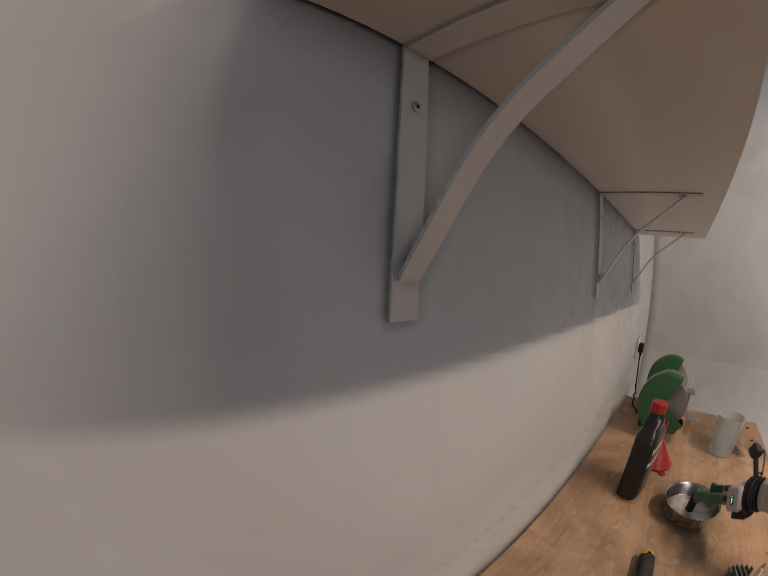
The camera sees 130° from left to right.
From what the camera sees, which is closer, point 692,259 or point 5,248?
point 5,248

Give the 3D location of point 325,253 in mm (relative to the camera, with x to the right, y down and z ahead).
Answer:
(-31, -18, 177)

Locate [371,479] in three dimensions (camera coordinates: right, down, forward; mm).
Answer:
(-9, 137, 216)

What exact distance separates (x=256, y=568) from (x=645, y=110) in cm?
46.5

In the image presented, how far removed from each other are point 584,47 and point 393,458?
0.28m

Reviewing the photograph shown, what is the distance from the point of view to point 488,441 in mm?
319

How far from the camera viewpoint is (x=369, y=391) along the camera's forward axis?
206mm

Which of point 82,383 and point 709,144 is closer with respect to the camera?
point 82,383

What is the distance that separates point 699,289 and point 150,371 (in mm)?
1967

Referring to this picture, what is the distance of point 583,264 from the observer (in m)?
0.46

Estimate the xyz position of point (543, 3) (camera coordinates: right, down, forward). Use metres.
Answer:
(0.086, -0.153, 0.122)

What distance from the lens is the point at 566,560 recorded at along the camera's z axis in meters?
0.39

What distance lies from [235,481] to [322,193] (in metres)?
0.16

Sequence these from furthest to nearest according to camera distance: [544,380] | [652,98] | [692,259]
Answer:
1. [692,259]
2. [544,380]
3. [652,98]

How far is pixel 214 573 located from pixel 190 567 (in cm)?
1.8

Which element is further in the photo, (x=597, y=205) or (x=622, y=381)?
(x=622, y=381)

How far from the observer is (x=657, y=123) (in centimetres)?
21.7

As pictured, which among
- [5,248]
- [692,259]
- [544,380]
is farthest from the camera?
[692,259]

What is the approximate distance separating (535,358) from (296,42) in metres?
0.38

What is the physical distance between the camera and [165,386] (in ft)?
0.42

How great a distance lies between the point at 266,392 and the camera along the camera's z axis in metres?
0.16

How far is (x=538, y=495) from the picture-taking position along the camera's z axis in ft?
1.61

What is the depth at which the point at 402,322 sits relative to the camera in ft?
0.72
